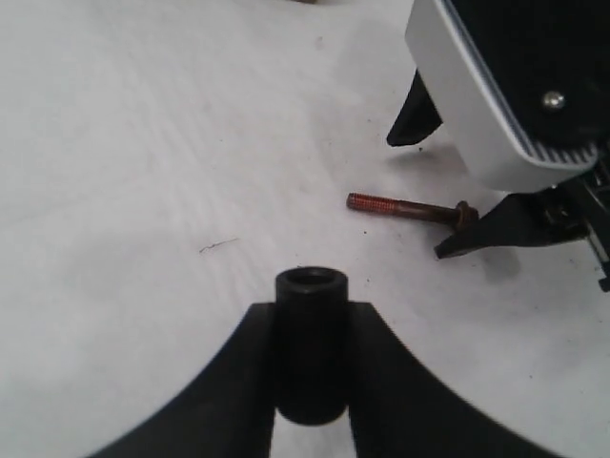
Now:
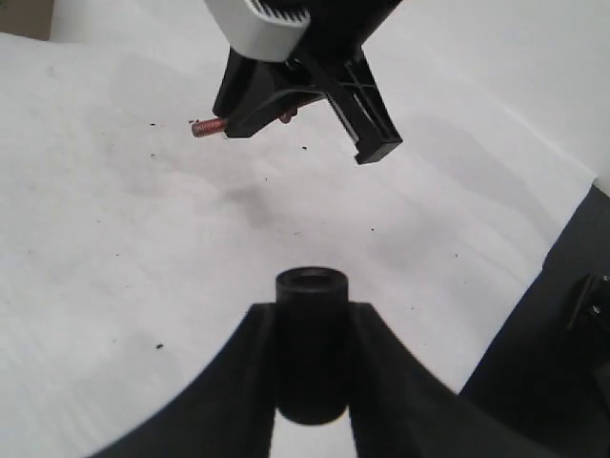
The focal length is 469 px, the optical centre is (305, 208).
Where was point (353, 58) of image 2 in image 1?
moved
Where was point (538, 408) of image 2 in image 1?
out of view
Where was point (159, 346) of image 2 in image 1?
hidden
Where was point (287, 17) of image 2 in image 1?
moved
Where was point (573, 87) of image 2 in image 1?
out of view
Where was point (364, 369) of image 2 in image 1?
on the gripper
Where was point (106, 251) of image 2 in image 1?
[366, 275]
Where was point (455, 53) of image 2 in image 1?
out of view
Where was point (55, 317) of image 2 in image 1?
hidden
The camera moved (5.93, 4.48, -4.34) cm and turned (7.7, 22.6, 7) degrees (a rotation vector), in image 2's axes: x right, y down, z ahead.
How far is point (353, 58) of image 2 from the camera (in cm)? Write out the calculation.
Match in image 1: it moved, so can't triangulate
Estimated depth ≈ 24.0 cm
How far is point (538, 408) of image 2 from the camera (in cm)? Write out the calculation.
Match in image 1: out of view, so can't triangulate
Estimated depth ≈ 33.9 cm
